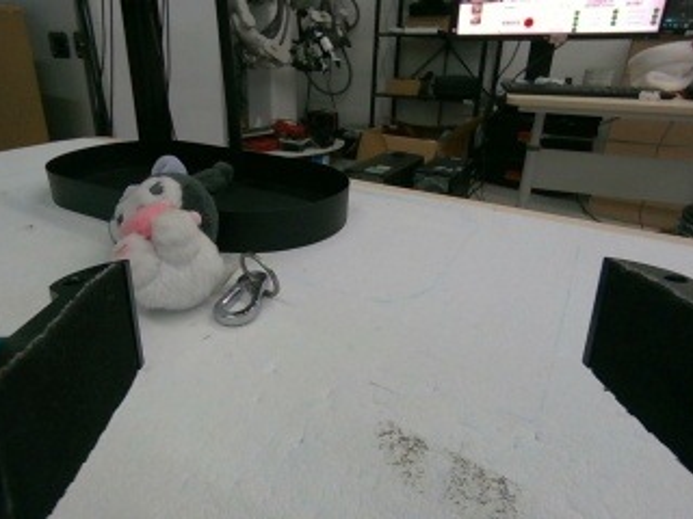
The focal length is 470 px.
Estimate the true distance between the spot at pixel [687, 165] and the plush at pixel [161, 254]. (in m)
Approx. 1.88 m
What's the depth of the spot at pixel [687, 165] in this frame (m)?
Approx. 1.63 m
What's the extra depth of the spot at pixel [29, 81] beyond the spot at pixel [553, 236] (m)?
Approx. 1.34 m
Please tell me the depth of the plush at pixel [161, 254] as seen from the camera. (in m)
Approx. 0.22 m
